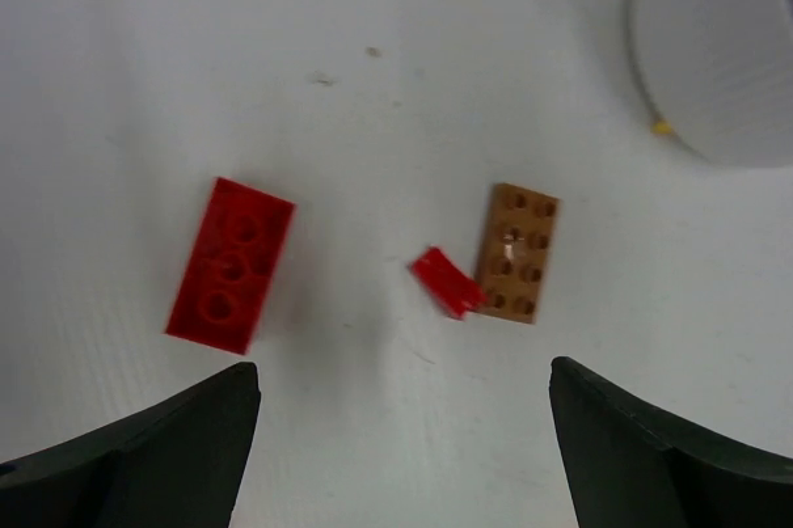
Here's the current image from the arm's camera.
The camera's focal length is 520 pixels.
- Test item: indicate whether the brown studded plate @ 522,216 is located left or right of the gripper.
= right
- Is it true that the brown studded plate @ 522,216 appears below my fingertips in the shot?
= no
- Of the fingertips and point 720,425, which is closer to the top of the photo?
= the fingertips
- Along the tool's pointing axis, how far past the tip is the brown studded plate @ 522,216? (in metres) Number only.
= 0.111
